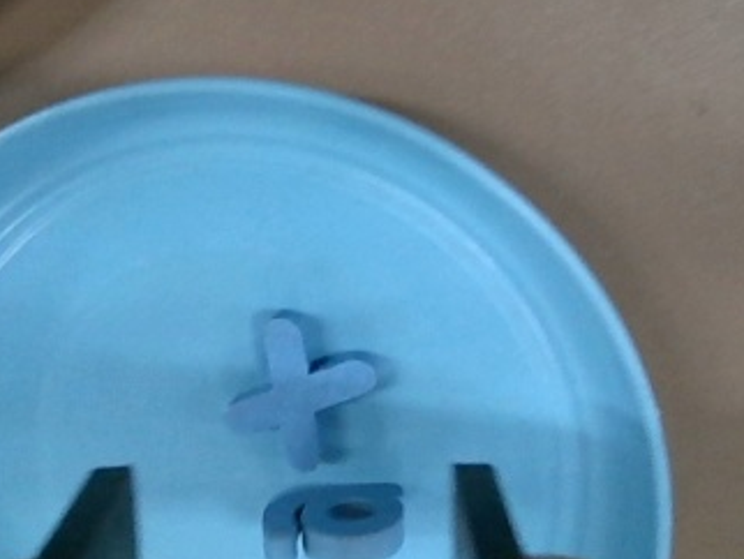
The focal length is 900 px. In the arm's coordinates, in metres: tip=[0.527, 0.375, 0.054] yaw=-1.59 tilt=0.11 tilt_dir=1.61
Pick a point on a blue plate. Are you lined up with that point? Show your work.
Blue plate: at (49, 310)
Where the gripper would land: (325, 406)
Offset right in the picture ≈ -0.067 m
Offset up in the picture ≈ 0.022 m
Picture right, in the arm's axes = (cos(yaw), sin(yaw)) = (cos(-1.59), sin(-1.59)) = (-0.019, -1.000)
Picture up, in the arm's axes = (-sin(yaw), cos(yaw)) = (1.000, -0.019)
Move = offset right · picture right + offset up · picture up = -0.067 · (-0.019, -1.000) + 0.022 · (1.000, -0.019) = (0.023, 0.067) m
Target = tip + move = (0.527, 0.375) + (0.023, 0.067) = (0.550, 0.442) m
Length of the move = √(0.023² + 0.067²) = 0.071 m
Lined up (within 0.02 m)? 0.071 ≥ 0.02, so no
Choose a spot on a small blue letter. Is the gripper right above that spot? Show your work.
Small blue letter: at (336, 523)
Where the gripper would land: (325, 406)
Offset right in the picture ≈ 0.002 m
Offset up in the picture ≈ -0.026 m
Picture right, in the arm's axes = (cos(yaw), sin(yaw)) = (cos(-1.59), sin(-1.59)) = (-0.019, -1.000)
Picture up, in the arm's axes = (-sin(yaw), cos(yaw)) = (1.000, -0.019)
Move = offset right · picture right + offset up · picture up = 0.002 · (-0.019, -1.000) + (-0.026) · (1.000, -0.019) = (-0.026, -0.002) m
Target = tip + move = (0.527, 0.375) + (-0.026, -0.002) = (0.501, 0.373) m
Length of the move = √((-0.026)² + (-0.002)²) = 0.026 m
Lined up (within 0.02 m)? 0.026 ≥ 0.02, so no
